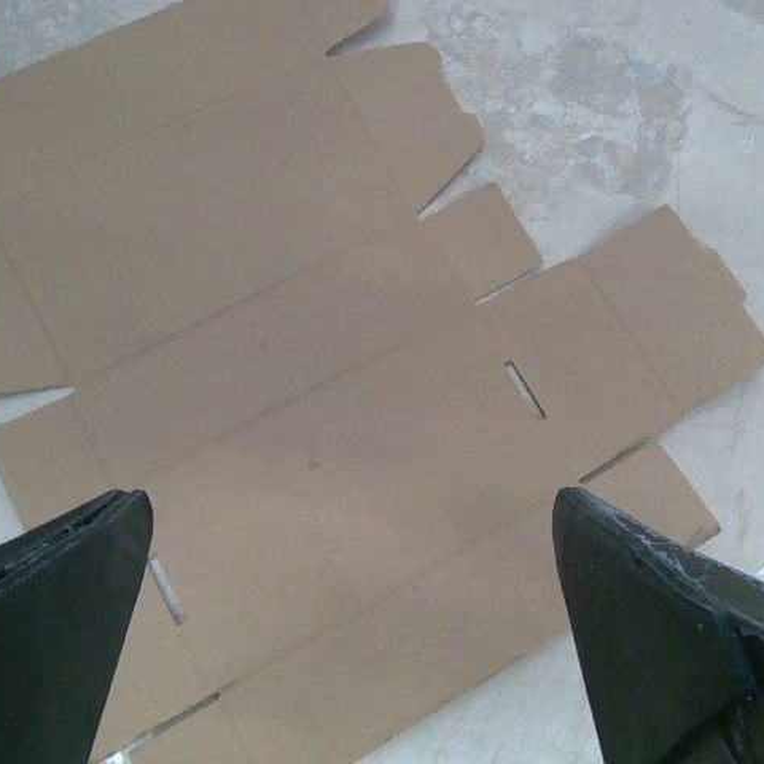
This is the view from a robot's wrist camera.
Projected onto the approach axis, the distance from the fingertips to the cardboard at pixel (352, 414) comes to 4.5 in.
